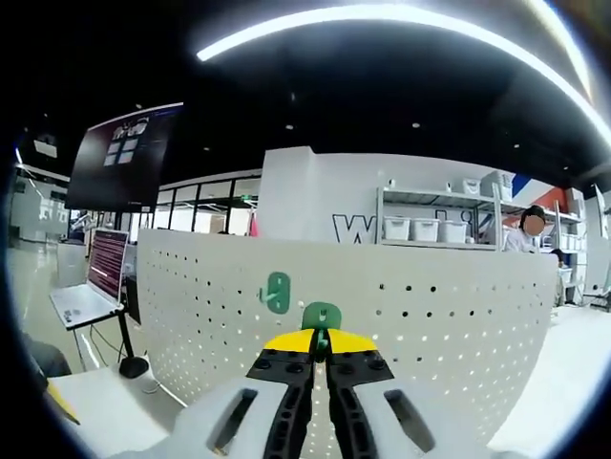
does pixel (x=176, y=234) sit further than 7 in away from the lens yes
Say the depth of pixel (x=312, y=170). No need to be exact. About 2.82 m from the camera.
